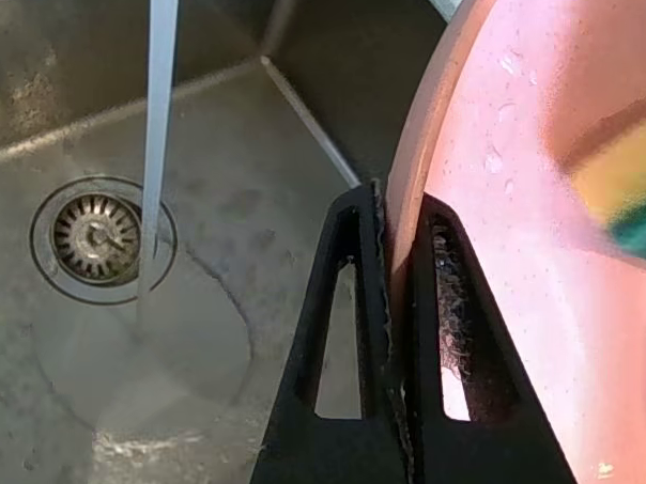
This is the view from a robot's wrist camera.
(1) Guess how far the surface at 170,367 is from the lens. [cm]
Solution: 52.5 cm
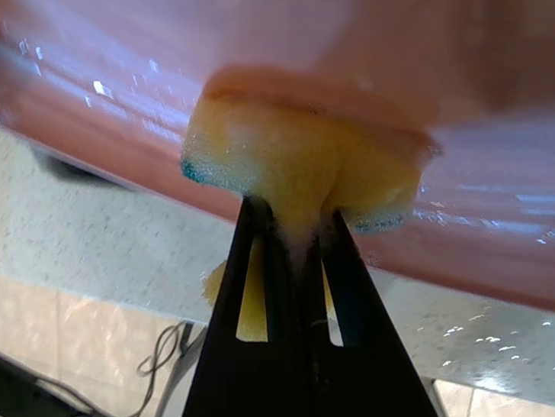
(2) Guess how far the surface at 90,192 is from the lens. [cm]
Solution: 38.2 cm
